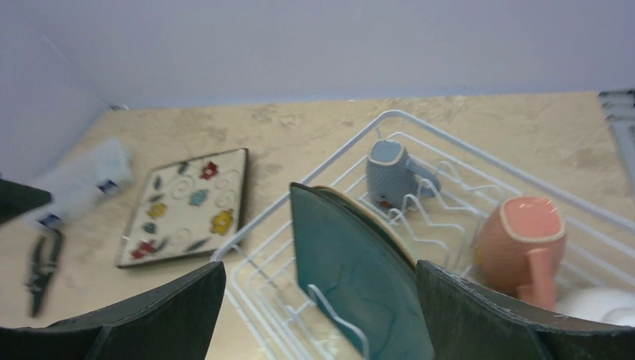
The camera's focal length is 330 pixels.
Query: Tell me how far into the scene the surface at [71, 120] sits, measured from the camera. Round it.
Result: 82 centimeters
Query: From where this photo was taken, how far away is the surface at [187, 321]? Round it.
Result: 10 centimeters
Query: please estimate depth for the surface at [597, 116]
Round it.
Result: 49 centimeters
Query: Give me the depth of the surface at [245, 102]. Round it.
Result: 74 centimeters
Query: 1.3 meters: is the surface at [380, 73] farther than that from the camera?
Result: nope
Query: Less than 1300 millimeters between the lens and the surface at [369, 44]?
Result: yep
